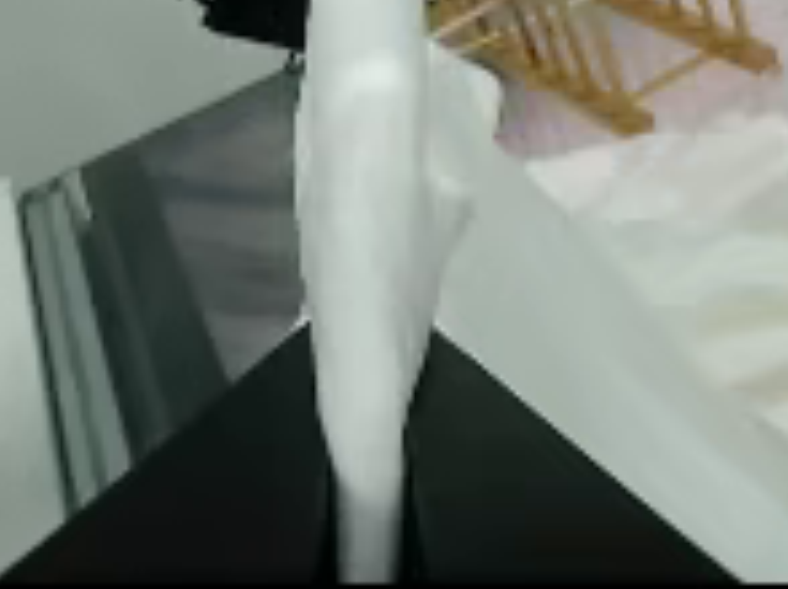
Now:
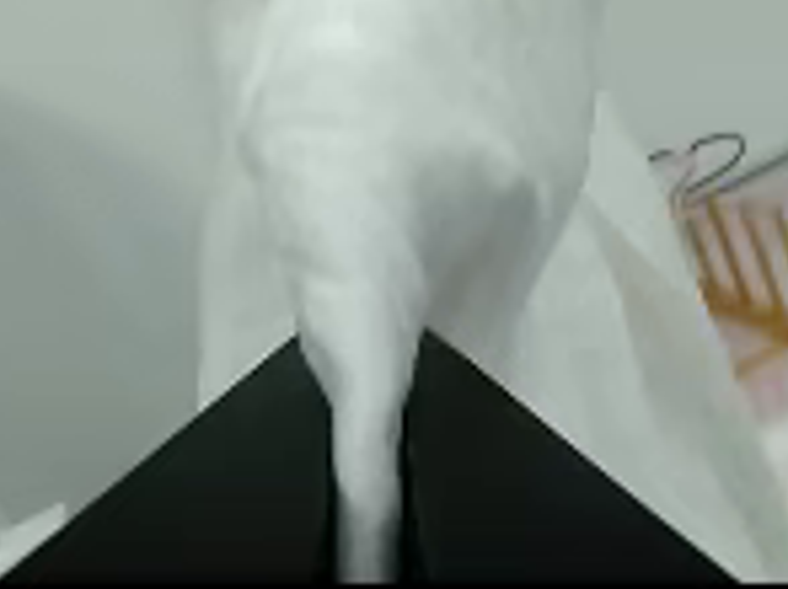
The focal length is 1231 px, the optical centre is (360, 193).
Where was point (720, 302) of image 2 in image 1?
[653, 12]
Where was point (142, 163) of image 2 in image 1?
out of view
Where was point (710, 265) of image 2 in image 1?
out of view
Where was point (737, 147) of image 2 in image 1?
out of view
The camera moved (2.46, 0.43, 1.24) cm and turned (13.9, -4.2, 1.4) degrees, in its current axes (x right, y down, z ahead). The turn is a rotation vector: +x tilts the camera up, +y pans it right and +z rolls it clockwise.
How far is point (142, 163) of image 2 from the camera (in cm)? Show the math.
In image 1: out of view, so can't triangulate
Depth by eye ≈ 117.3 cm
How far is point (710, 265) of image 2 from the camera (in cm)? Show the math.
In image 1: out of view, so can't triangulate
Depth by eye ≈ 105.2 cm
